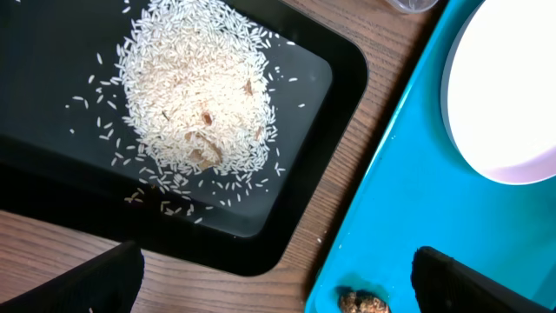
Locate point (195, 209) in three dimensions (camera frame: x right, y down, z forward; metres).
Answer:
(-0.069, 0.043, 0.233)

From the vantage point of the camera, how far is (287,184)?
241mm

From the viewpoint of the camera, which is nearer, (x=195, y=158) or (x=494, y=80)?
(x=195, y=158)

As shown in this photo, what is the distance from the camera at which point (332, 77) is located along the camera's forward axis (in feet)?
0.737

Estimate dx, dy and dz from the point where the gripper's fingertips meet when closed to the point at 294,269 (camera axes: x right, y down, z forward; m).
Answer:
(0.016, 0.074, 0.175)

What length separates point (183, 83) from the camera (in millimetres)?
203

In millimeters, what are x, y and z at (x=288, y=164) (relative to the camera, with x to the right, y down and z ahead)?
(8, 7, 238)

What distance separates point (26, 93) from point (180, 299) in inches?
7.99

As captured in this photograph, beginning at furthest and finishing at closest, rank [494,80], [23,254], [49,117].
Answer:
[494,80], [23,254], [49,117]

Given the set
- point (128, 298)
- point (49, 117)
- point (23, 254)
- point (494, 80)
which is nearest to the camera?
point (128, 298)

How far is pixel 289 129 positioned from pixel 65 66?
0.164 m

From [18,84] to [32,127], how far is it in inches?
1.14

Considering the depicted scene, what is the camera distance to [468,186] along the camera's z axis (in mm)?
280

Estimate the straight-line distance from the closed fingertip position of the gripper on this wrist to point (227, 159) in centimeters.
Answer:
14.1

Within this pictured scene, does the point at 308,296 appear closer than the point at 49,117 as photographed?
No

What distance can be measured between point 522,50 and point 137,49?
1.038ft

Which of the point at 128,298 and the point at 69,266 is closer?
the point at 128,298

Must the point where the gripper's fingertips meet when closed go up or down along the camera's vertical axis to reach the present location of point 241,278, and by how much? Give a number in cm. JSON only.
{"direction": "down", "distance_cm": 8.0}

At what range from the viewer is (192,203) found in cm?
23.1

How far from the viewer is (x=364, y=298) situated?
27.6cm

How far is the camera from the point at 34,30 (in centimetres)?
18.2

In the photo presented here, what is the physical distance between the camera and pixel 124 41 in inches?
7.56

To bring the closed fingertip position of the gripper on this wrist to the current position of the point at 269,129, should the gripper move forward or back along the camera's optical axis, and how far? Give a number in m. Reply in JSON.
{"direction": "forward", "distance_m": 0.132}

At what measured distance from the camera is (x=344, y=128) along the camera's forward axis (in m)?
0.199

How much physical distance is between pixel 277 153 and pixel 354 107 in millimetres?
73

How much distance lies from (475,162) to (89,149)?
0.328 m

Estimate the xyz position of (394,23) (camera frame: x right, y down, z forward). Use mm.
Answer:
(94, -108, 227)
